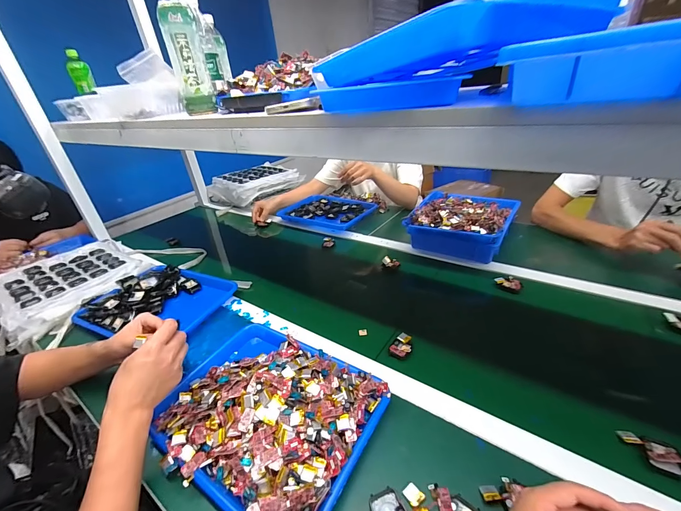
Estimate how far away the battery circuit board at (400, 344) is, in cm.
57.7
